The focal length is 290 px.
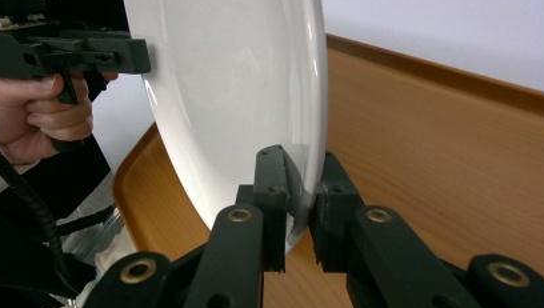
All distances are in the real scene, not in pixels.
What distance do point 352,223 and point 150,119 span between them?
36.5cm

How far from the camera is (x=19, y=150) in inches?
10.34

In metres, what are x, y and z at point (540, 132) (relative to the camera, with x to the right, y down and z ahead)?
(0.150, -0.012, 0.163)

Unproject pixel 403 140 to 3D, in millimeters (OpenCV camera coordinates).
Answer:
(90, -9, 199)

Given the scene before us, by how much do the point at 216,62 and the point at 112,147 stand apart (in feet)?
1.009

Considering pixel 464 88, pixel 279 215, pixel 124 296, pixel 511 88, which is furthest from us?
pixel 464 88

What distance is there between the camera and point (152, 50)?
20.9 cm

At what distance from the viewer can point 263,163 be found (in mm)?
94

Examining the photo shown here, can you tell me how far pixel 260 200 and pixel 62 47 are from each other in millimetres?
209

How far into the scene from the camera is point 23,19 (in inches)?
8.76

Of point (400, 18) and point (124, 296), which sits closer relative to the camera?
point (124, 296)

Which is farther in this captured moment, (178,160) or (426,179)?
(178,160)

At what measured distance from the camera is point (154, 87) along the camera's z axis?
0.709 feet

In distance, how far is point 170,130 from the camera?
214 millimetres

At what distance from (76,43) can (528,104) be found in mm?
289

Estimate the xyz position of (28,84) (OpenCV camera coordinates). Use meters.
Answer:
(-0.183, -0.052, 0.213)

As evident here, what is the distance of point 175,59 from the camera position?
0.655ft

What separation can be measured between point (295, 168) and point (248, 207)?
0.029 m

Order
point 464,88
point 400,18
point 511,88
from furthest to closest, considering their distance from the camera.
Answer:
point 400,18, point 464,88, point 511,88

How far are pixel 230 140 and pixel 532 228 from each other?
0.165 m

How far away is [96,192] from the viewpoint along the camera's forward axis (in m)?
1.672

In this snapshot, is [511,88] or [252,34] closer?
[252,34]

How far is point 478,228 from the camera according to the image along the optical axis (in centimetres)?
15.7
